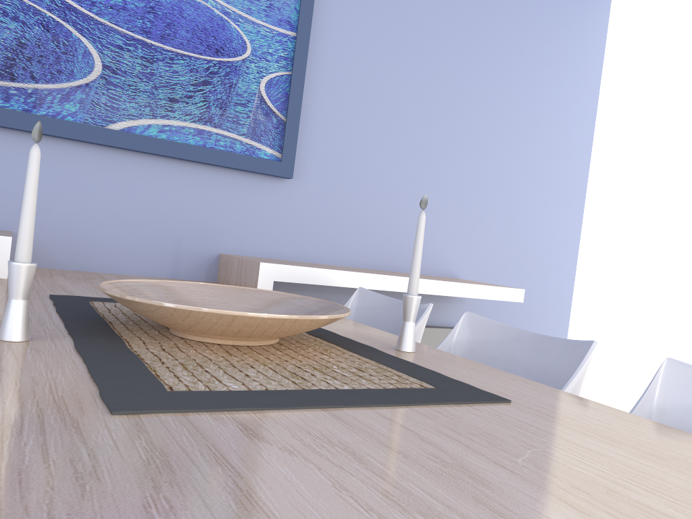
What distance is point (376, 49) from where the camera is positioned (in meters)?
2.80

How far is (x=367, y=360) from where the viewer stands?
1133 millimetres

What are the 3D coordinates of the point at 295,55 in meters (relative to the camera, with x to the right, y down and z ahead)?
(-0.21, -0.86, 2.52)

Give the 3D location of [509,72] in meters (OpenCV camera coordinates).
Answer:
(0.87, -1.00, 3.20)

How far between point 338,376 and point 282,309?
431 millimetres

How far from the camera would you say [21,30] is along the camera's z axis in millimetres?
2037

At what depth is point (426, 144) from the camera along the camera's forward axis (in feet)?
9.76

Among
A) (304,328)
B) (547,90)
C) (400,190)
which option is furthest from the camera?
(547,90)

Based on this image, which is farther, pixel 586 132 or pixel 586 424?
pixel 586 132

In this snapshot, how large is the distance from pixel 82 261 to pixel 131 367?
5.14 ft

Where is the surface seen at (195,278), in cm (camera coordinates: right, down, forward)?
(-62, 8, 246)

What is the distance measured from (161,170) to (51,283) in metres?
0.75

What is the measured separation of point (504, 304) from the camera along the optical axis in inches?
131

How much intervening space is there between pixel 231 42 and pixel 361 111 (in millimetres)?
681

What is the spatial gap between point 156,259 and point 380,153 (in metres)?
1.15

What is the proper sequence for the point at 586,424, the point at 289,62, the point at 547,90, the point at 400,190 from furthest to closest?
the point at 547,90
the point at 400,190
the point at 289,62
the point at 586,424

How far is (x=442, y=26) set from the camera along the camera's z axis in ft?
9.74

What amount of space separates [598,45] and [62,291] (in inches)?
128

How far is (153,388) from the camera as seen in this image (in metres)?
0.75

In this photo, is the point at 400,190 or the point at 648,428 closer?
the point at 648,428

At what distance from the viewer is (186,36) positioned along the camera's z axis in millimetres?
2304

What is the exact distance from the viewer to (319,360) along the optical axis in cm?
107

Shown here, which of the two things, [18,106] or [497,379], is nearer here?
[497,379]
